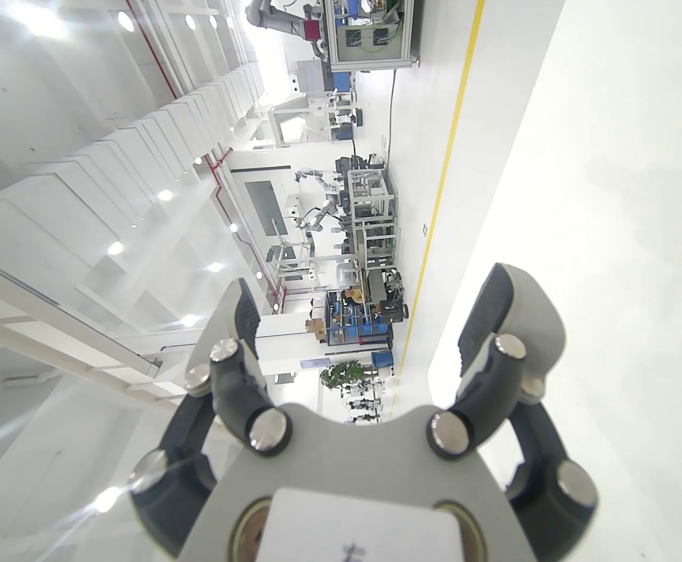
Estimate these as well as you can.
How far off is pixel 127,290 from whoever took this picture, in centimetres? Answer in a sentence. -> The distance from the camera to pixel 127,290 is 369.2 cm.
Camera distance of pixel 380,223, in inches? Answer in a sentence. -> Pixel 380,223 is at a depth of 169.6 in.
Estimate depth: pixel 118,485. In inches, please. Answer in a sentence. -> The camera is separated from pixel 118,485 by 146.7 in.
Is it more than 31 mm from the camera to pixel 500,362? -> yes
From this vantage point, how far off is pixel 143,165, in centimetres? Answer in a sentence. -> Relative to the camera, pixel 143,165 sits at a depth of 352.6 cm.
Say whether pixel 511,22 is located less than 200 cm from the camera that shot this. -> yes
